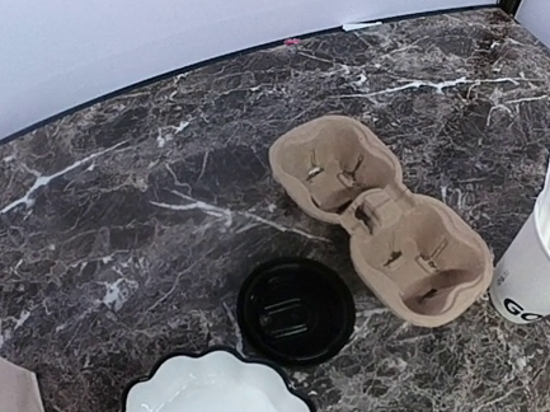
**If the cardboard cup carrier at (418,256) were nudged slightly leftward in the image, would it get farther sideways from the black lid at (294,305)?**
No.

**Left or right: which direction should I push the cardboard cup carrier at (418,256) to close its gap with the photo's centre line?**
Left.

